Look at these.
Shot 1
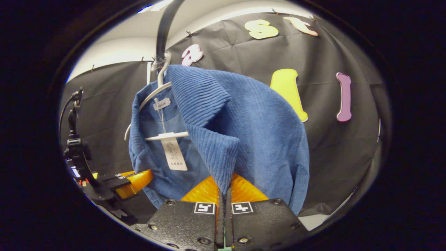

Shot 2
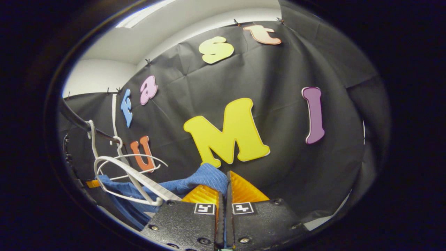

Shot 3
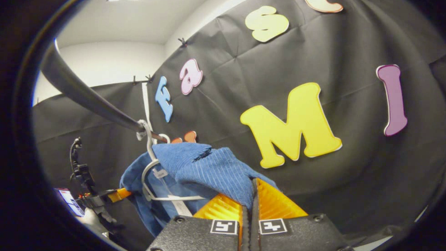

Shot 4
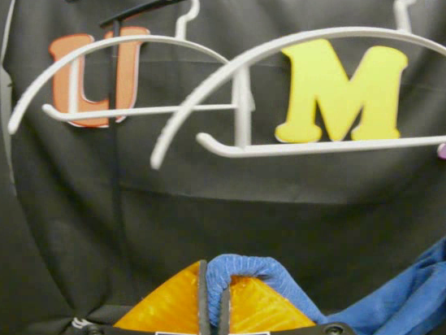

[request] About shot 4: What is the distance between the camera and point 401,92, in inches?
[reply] 20.0in
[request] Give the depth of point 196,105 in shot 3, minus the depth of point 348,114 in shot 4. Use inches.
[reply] 10.5in
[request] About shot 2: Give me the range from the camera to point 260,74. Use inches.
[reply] 17.3in
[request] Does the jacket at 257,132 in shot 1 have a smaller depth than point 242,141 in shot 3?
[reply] yep
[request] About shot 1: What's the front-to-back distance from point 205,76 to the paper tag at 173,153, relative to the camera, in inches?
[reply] 3.4in
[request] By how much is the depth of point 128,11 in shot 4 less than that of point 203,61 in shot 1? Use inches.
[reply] 12.3in
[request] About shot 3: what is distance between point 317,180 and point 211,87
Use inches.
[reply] 27.2in
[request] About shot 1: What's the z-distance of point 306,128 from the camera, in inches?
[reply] 16.7in
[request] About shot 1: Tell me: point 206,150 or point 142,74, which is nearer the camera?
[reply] point 206,150
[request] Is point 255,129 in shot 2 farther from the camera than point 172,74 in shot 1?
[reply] yep
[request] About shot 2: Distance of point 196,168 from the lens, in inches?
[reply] 20.5in
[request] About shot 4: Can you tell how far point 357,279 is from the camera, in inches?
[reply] 27.8in
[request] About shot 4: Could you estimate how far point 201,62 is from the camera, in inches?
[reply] 21.2in
